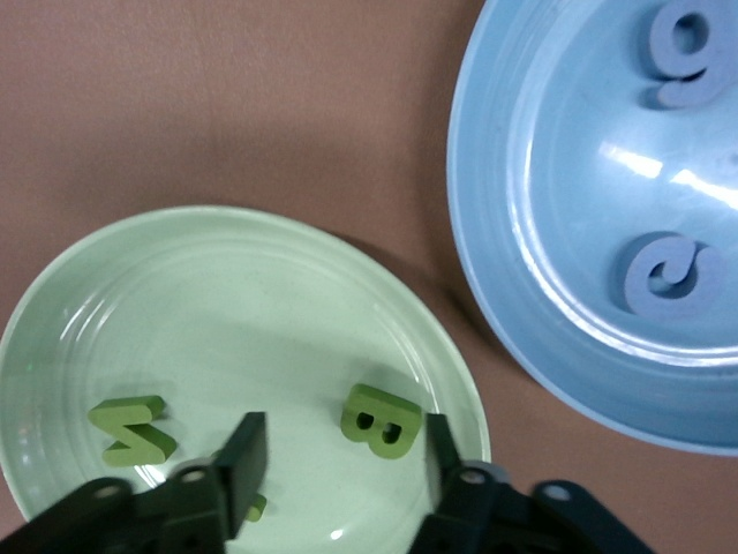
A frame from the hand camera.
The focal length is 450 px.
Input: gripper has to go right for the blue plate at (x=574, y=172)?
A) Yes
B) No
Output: A)
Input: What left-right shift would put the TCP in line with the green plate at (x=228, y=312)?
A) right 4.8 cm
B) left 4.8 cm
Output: B)
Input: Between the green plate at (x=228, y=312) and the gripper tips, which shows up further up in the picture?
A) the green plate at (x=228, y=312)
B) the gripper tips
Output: A)
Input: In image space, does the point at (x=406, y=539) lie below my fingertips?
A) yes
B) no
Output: A)
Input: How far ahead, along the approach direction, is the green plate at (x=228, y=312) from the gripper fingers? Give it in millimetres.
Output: 21 mm
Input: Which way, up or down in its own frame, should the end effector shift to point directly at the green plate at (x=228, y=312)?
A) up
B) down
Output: A)
